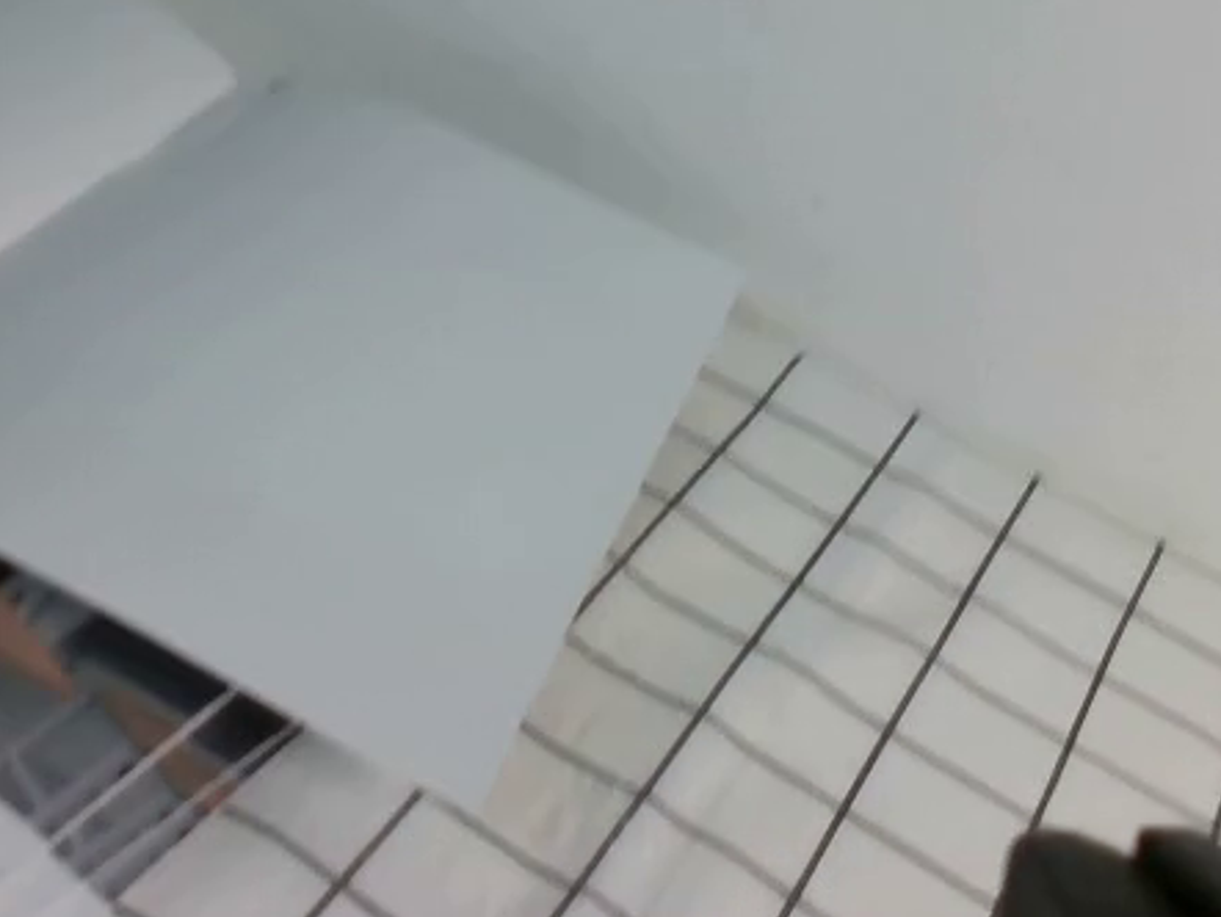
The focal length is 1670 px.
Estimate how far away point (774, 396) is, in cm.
63.0
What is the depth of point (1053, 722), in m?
0.540
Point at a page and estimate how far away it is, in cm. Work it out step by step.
Position in the image: (321, 399)
Endpoints: (11, 251), (608, 540)
Apparent size = √((608 − 11)² + (540 − 251)²) = 663 px
Actual size ≈ 20.6 cm
Depth = focal length × actual size / apparent size = 1670 × 20.6 / 663 = 51.9 cm
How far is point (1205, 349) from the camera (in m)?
0.578
